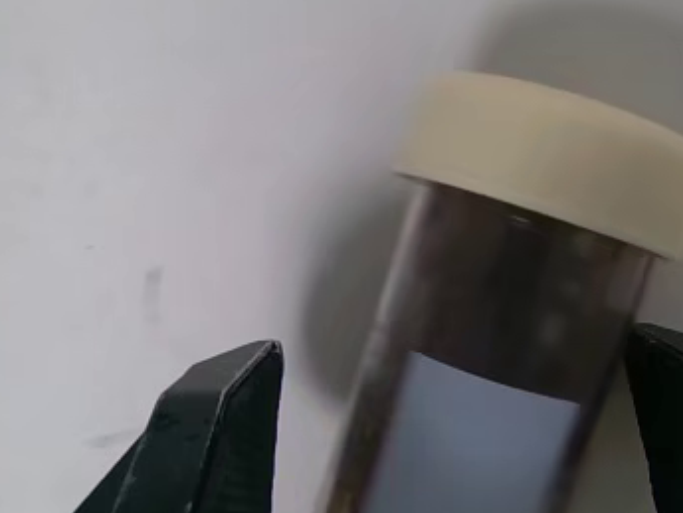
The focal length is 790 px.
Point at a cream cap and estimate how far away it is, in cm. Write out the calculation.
Pixel: (551, 151)
Endpoints: (542, 212), (579, 95)
Span in the image = √((579 − 542)² + (212 − 95)²) = 123 px
True span ≈ 1.3 cm
Distance from the camera = focal length × true span / span in the image = 790 × 1.3 / 123 = 8.3 cm
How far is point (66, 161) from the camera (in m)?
0.125
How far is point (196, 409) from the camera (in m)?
0.079
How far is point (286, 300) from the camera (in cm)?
11.6
